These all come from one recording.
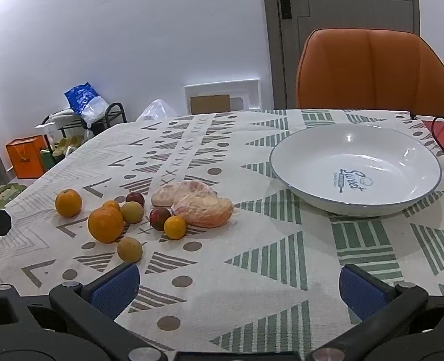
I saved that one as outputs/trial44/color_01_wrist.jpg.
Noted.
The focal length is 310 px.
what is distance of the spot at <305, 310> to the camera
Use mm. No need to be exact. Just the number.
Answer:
222
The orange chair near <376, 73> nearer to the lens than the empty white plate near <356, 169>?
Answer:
nope
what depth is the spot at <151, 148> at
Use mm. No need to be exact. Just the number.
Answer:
547
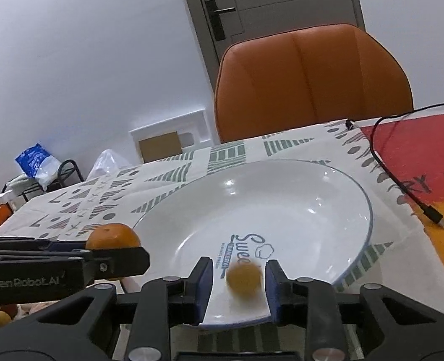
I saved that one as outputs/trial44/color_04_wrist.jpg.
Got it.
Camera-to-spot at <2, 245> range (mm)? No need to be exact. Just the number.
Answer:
172
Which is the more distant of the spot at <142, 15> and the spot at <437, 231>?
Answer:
spot at <142, 15>
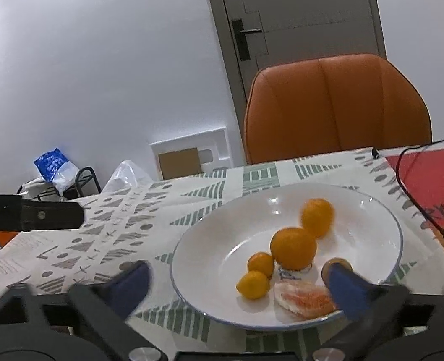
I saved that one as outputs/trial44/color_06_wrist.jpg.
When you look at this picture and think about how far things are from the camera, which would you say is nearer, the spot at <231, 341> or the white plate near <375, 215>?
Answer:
spot at <231, 341>
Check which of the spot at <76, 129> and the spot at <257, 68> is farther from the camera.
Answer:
spot at <76, 129>
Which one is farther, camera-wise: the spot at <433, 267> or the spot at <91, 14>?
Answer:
spot at <91, 14>
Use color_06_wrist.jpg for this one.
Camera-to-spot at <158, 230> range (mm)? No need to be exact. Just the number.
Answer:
413
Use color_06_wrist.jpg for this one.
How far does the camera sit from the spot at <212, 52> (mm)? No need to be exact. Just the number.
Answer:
1612
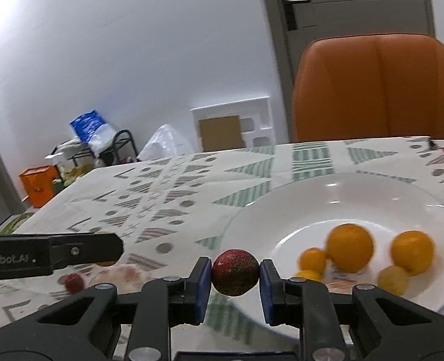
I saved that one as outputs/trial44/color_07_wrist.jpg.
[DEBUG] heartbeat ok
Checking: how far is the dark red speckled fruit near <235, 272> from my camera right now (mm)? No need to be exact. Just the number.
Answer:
127
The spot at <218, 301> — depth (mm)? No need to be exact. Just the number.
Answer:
252
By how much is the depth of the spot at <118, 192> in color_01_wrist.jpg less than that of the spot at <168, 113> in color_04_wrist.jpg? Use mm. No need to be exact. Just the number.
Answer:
1321
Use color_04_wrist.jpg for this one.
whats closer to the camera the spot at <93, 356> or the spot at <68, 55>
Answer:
spot at <93, 356>
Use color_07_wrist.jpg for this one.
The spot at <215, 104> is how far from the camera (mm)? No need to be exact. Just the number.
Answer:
1780
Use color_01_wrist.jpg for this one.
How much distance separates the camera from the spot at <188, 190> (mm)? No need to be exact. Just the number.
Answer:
377
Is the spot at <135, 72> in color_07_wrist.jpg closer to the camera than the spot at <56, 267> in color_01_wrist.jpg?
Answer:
nope
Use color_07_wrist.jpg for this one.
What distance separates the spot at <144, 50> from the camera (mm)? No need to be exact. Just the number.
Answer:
1730
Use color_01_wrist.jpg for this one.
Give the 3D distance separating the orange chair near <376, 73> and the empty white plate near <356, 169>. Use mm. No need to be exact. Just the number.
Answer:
565
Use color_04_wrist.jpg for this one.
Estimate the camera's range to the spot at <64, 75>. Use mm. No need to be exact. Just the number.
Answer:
1672
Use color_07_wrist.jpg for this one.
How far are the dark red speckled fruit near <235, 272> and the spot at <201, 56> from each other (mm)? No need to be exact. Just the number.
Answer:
1711
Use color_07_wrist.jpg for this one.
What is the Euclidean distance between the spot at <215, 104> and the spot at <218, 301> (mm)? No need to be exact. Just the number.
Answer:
1623
